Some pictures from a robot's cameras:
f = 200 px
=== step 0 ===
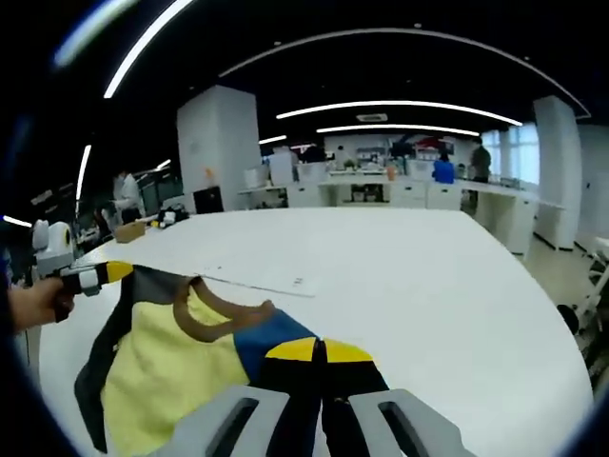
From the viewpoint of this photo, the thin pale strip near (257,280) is 0.37m away.
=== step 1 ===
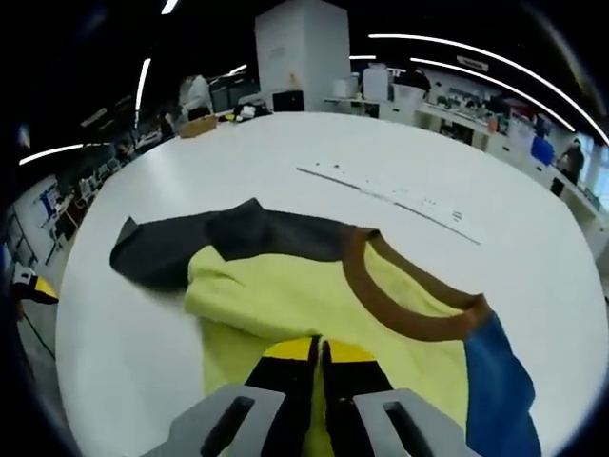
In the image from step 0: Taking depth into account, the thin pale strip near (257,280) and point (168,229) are 0.88m apart.
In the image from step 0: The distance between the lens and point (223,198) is 2.56m.
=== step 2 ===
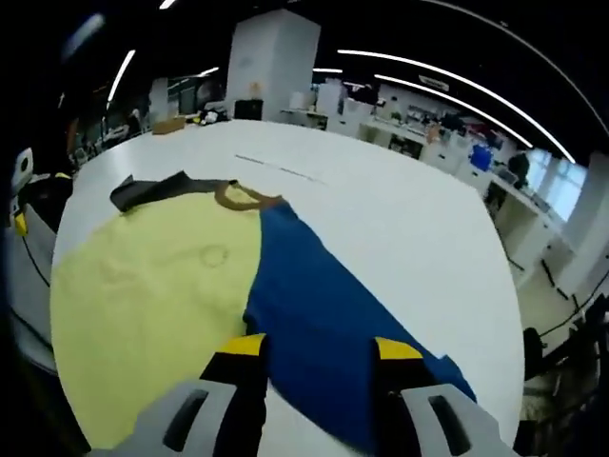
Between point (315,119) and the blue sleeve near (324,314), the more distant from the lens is point (315,119).
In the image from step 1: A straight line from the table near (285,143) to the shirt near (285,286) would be 0.42m long.
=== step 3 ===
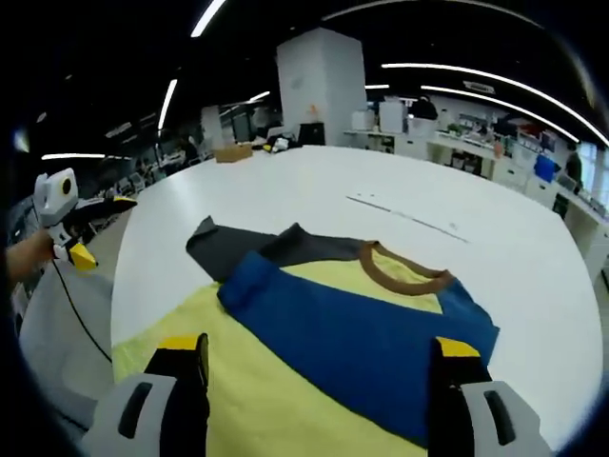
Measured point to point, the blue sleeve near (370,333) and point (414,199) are 0.37m apart.
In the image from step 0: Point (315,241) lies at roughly 0.52m from the camera.
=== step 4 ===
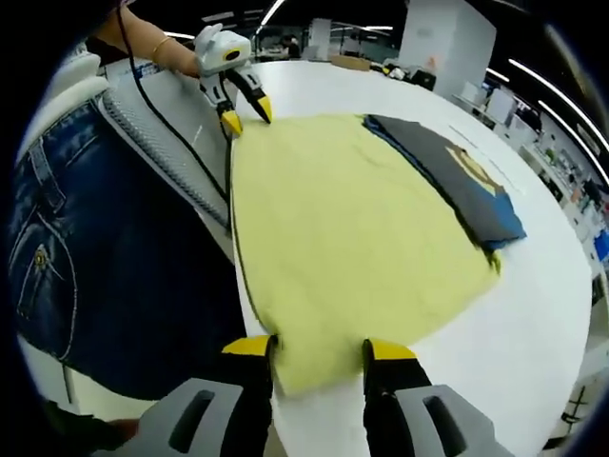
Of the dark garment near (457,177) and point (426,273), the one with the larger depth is the dark garment near (457,177).
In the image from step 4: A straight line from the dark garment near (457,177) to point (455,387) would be 0.27m long.
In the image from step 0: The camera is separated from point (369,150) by 4.86m.
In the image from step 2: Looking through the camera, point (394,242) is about 0.28m away.
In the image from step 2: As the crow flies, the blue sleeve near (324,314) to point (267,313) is 0.05m.
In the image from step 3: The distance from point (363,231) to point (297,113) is 3.10m.
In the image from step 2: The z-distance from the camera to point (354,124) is 1.98m.
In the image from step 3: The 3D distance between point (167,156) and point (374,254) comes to 5.58m.
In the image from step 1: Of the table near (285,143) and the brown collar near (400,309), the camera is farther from the table.
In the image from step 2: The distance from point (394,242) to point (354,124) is 2.20m.
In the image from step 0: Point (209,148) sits 2.37m from the camera.
